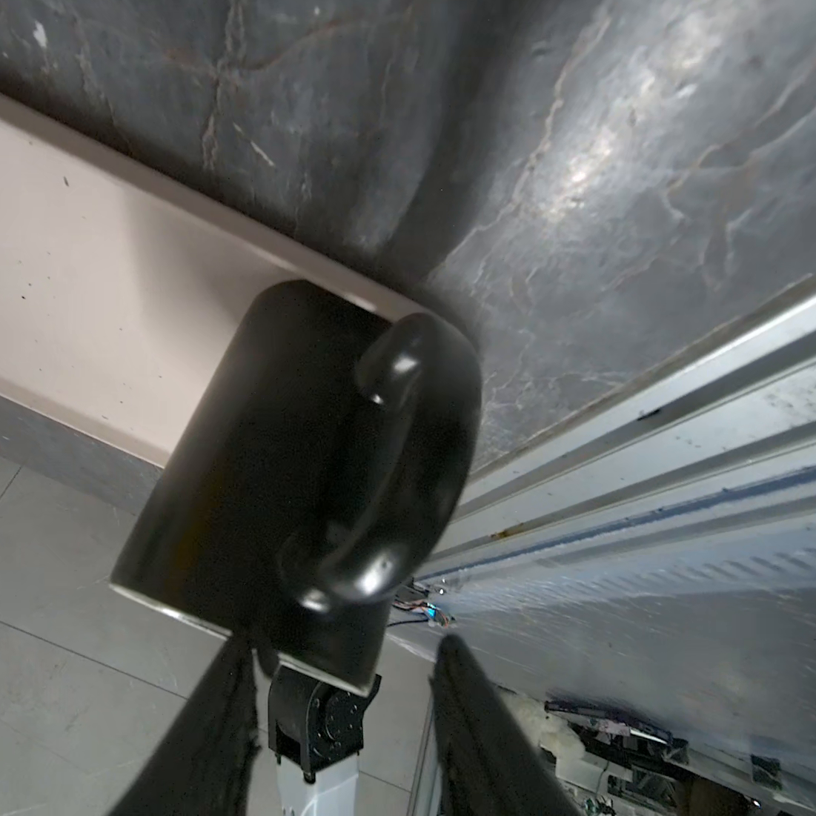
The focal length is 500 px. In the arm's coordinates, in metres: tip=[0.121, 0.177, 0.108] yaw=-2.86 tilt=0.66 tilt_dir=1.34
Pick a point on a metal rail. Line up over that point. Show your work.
Metal rail: pixel (783, 404)
Where the gripper would land: (461, 268)
Offset right in the picture ≈ 0.096 m
Offset up in the picture ≈ -0.016 m
Picture right, in the arm's axes = (cos(yaw), sin(yaw)) = (cos(-2.86), sin(-2.86)) = (-0.961, -0.278)
Picture up, in the arm's axes = (-sin(yaw), cos(yaw)) = (0.278, -0.961)
Move = offset right × picture right + offset up × picture up = 0.096 × (-0.961, -0.278) + (-0.016) × (0.278, -0.961) = (-0.097, -0.011) m
New position = tip + move = (0.121, 0.177) + (-0.097, -0.011) = (0.024, 0.166) m
Distance to move = √((-0.097)² + (-0.011)²) = 0.098 m
Lined up to begin with (within 0.02 m)? 0.098 ≥ 0.02, so no
